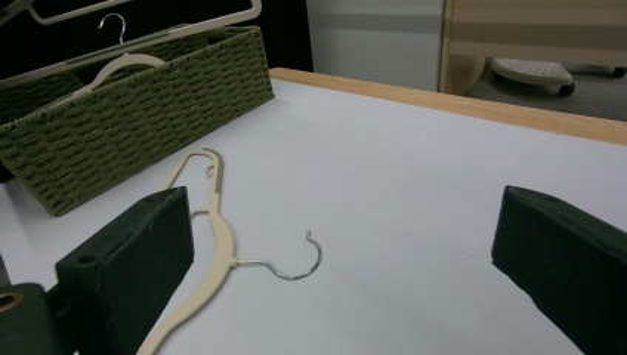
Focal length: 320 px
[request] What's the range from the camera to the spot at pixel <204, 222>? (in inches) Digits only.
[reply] 13.6
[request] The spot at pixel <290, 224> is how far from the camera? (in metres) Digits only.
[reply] 0.324
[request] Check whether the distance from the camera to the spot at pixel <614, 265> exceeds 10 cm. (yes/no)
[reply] no
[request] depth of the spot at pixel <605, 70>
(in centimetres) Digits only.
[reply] 169.6
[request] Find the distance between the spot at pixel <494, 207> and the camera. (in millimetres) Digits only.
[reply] 297
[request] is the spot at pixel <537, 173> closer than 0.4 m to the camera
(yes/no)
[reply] yes
